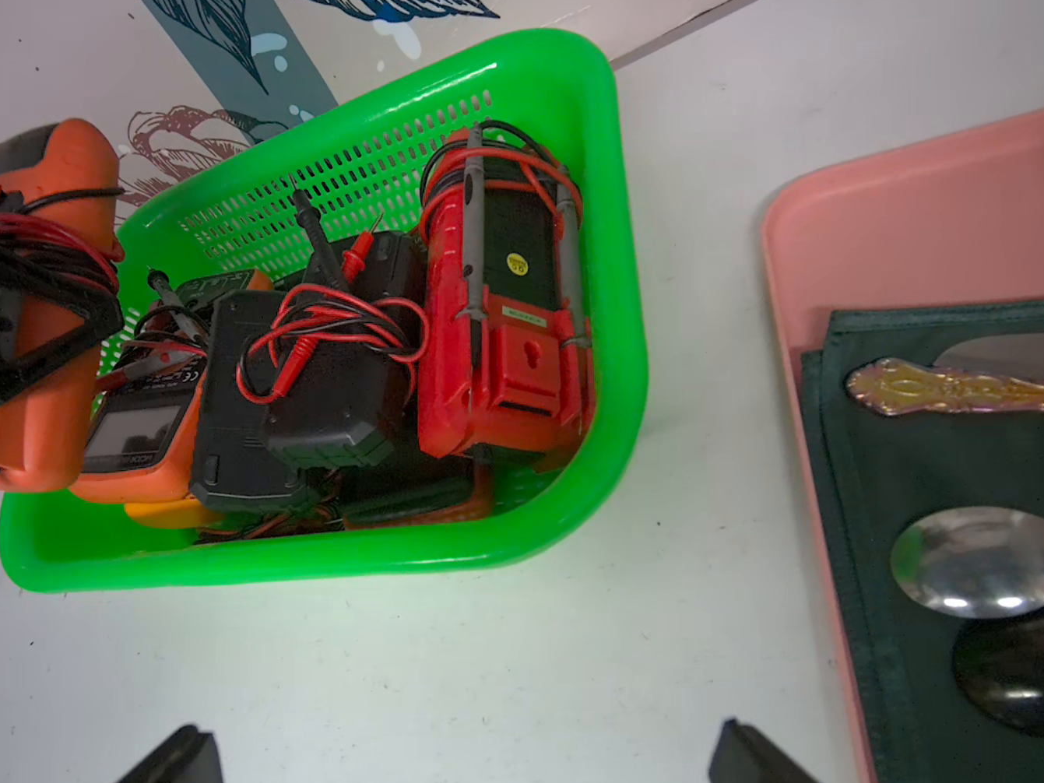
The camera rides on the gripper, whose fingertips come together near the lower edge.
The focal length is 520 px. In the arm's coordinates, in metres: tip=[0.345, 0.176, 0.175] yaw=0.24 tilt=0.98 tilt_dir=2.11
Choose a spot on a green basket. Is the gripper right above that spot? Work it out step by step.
Green basket: at (532, 79)
Spot straight below the gripper: (611, 739)
Offset right in the image ≈ 0.007 m, after correcting for the viewing angle (in raw pixels, the point is left of the landing spot)
Offset up in the image ≈ 0.292 m
Image right, in the arm's axes = (cos(yaw), sin(yaw)) = (cos(0.24), sin(0.24)) = (0.971, 0.238)
Image up, in the arm's axes = (-sin(yaw), cos(yaw)) = (-0.238, 0.971)
Move = offset right * image right + offset up * image up = 0.007 * (0.971, 0.238) + 0.292 * (-0.238, 0.971) = (-0.063, 0.285) m
Goal = tip + move = (0.345, 0.176) + (-0.063, 0.285) = (0.282, 0.461) m
Length of the move = sqrt((-0.063)^2 + 0.285^2) = 0.292 m
Lined up (within 0.02 m)? 0.292 >= 0.02, so no
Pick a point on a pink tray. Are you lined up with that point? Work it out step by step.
Pink tray: at (1036, 206)
Spot straight below the gripper: (611, 739)
Offset right in the image ≈ 0.211 m
Offset up in the image ≈ 0.204 m
Image right, in the arm's axes = (cos(yaw), sin(yaw)) = (cos(0.24), sin(0.24)) = (0.971, 0.238)
Image up, in the arm's axes = (-sin(yaw), cos(yaw)) = (-0.238, 0.971)
Move = offset right * image right + offset up * image up = 0.211 * (0.971, 0.238) + 0.204 * (-0.238, 0.971) = (0.156, 0.248) m
Goal = tip + move = (0.345, 0.176) + (0.156, 0.248) = (0.501, 0.424) m
Length of the move = sqrt(0.156^2 + 0.248^2) = 0.293 m
Lined up (within 0.02 m)? 0.293 >= 0.02, so no
